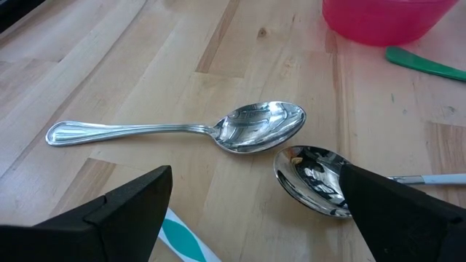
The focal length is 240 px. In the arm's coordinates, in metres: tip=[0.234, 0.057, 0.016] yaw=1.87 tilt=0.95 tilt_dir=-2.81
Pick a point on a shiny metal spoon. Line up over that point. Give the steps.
Shiny metal spoon: at (259, 126)
Spot straight below the gripper: (254, 201)
Offset right in the picture: about 0.005 m
Offset up in the picture: about 0.043 m
Picture right, in the arm's axes = (cos(yaw), sin(yaw)) = (cos(1.87), sin(1.87)) = (-0.295, 0.956)
Picture up, in the arm's axes = (-sin(yaw), cos(yaw)) = (-0.956, -0.295)
Move = offset right * picture right + offset up * picture up = 0.005 * (-0.295, 0.956) + 0.043 * (-0.956, -0.295) = (-0.043, -0.008) m
Target = tip + move = (0.234, 0.057) + (-0.043, -0.008) = (0.191, 0.049) m
Length of the move = sqrt((-0.043)^2 + (-0.008)^2) = 0.044 m
Lined up to begin with (within 0.02 m)? 0.044 >= 0.02, so no
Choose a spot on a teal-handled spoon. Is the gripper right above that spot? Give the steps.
Teal-handled spoon: at (402, 57)
Spot straight below the gripper: (254, 201)
Offset right in the picture: about 0.134 m
Offset up in the picture: about 0.124 m
Picture right, in the arm's axes = (cos(yaw), sin(yaw)) = (cos(1.87), sin(1.87)) = (-0.295, 0.956)
Picture up, in the arm's axes = (-sin(yaw), cos(yaw)) = (-0.956, -0.295)
Move = offset right * picture right + offset up * picture up = 0.134 * (-0.295, 0.956) + 0.124 * (-0.956, -0.295) = (-0.158, 0.092) m
Target = tip + move = (0.234, 0.057) + (-0.158, 0.092) = (0.076, 0.149) m
Length of the move = sqrt((-0.158)^2 + 0.092^2) = 0.183 m
Lined up (within 0.02 m)? 0.183 >= 0.02, so no
